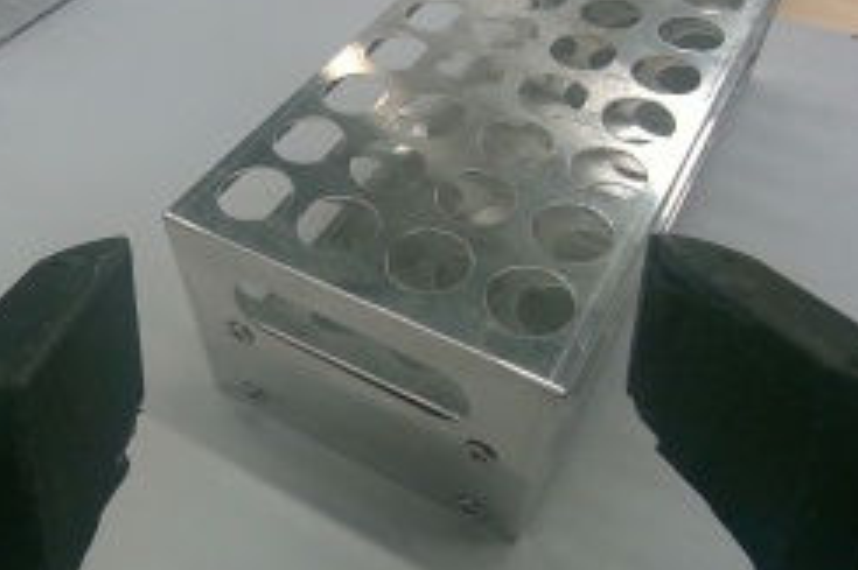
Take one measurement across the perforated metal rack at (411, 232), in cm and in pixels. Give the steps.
Actual size ~ 10.1 cm
Opposite edges: (338, 57), (667, 220)
Apparent size = sqrt((667 - 338)**2 + (220 - 57)**2) = 367 px
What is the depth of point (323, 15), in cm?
37.9
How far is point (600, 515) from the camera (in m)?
0.20
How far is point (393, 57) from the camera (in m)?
0.23
